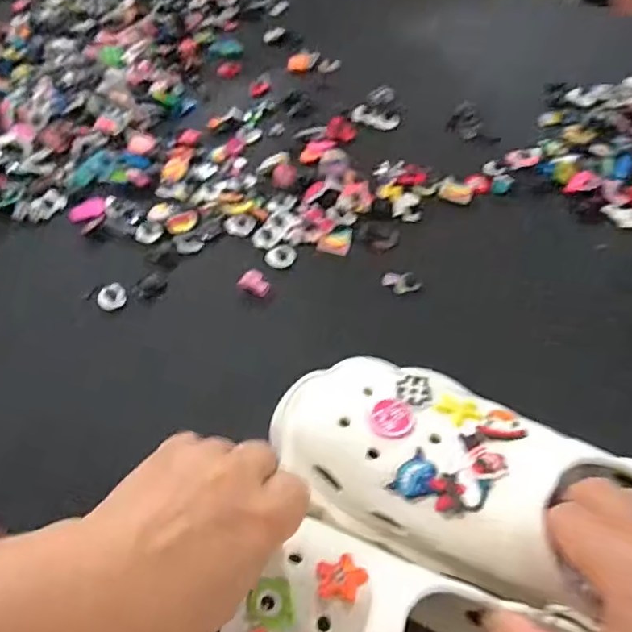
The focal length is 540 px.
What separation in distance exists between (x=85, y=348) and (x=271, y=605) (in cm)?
27.7

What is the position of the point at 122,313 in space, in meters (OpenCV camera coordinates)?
(-0.166, -0.002, 0.446)

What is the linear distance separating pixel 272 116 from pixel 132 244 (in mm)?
241

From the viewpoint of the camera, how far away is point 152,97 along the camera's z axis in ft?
2.037

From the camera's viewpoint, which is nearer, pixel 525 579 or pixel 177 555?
pixel 177 555

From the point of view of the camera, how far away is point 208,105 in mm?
625

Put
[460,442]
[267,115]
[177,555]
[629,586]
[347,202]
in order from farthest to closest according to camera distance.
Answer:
[267,115]
[347,202]
[460,442]
[629,586]
[177,555]

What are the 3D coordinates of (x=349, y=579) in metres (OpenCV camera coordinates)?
(0.015, 0.122, 0.246)

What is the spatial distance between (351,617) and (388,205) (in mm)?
386

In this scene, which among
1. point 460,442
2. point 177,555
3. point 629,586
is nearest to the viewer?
point 177,555

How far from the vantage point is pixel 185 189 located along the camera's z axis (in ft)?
1.767

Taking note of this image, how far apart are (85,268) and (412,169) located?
1.121 ft

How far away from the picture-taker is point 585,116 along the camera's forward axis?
66.3 centimetres

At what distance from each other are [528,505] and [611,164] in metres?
0.447

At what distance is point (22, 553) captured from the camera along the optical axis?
0.175 m

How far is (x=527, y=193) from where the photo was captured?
57.8 cm

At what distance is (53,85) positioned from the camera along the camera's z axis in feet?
2.035

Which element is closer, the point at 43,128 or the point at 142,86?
the point at 43,128

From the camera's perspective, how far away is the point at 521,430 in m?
0.305

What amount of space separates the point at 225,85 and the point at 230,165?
146 mm

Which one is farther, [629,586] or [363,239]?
[363,239]

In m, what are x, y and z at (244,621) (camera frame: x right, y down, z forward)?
(-0.034, 0.145, 0.244)

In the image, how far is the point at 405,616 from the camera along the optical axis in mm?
227
